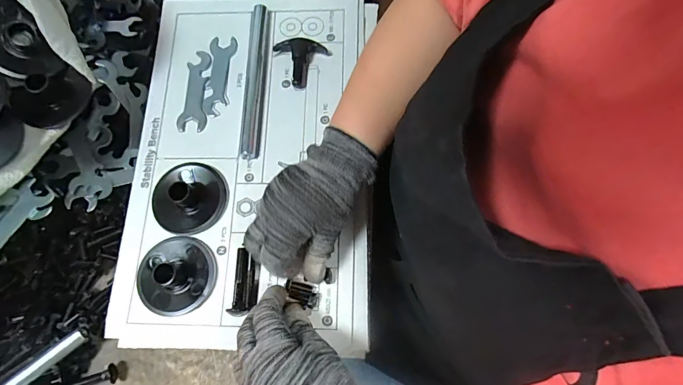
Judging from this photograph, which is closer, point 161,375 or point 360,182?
point 360,182

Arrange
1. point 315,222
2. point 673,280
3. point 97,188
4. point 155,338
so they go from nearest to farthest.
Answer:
1. point 673,280
2. point 315,222
3. point 155,338
4. point 97,188

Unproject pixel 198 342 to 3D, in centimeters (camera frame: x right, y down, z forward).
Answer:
(-12.9, 13.4, 34.0)

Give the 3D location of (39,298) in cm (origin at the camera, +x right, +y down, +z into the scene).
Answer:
(-30.2, 10.6, 37.9)

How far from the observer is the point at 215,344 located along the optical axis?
0.34m

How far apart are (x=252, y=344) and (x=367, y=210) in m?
0.16

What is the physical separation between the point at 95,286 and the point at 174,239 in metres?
0.12

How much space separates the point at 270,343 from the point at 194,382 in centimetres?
15.7

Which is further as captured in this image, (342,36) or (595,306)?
(342,36)

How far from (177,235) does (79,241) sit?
10.8 cm

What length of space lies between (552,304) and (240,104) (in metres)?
0.34

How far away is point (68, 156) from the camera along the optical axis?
41.1cm

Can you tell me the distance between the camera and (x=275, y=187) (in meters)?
0.31

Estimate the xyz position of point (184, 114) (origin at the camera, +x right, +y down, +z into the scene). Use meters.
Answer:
(-0.167, -0.083, 0.403)

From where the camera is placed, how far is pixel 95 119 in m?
0.43

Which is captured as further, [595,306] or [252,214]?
[252,214]

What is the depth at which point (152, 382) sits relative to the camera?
14.68 inches

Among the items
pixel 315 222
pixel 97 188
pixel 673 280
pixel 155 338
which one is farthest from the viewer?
pixel 97 188

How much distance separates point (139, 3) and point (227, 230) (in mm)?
307

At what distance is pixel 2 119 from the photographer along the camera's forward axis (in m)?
0.34

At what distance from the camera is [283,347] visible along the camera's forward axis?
0.27 m

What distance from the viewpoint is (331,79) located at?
16.05 inches

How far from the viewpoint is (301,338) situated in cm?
28.6
